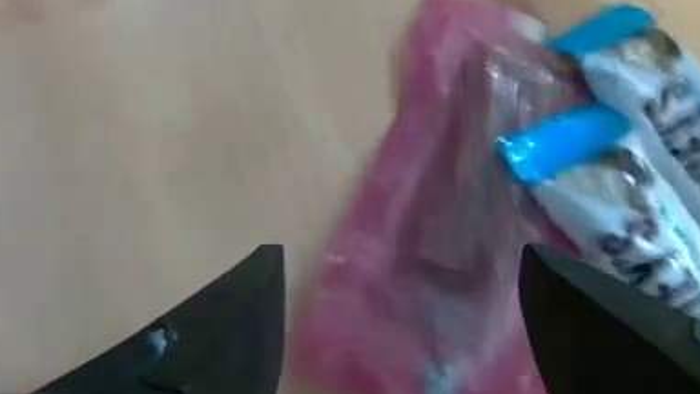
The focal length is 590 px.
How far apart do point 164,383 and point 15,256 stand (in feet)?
0.307

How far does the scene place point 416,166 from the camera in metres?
0.144

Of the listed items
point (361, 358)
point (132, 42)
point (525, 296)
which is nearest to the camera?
point (525, 296)

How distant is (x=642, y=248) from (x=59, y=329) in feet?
0.412

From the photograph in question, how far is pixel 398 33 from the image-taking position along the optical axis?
6.31 inches

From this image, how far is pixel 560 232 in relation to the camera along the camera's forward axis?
136mm

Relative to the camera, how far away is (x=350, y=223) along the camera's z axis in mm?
140

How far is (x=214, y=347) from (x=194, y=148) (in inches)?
3.39

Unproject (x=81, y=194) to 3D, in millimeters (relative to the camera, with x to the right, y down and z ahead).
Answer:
(-62, -1, 140)

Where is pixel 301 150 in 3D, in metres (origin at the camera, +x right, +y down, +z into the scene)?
(-0.012, -0.012, 0.147)

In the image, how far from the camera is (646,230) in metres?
0.127

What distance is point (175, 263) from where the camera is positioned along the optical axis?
135 millimetres

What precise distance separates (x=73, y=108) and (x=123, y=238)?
0.121ft

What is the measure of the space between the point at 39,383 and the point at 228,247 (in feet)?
0.155

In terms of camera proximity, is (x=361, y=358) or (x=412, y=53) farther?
(x=412, y=53)

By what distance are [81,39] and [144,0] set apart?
0.064 ft

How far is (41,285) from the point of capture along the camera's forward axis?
5.19 inches

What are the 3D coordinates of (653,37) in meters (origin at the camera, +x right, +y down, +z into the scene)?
(0.078, -0.041, 0.150)

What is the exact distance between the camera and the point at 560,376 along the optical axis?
92 mm

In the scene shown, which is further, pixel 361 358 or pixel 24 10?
pixel 24 10

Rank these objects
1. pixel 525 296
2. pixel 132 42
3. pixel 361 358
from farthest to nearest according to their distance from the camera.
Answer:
pixel 132 42, pixel 361 358, pixel 525 296

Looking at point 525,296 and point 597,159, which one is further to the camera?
point 597,159

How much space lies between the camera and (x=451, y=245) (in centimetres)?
13.7
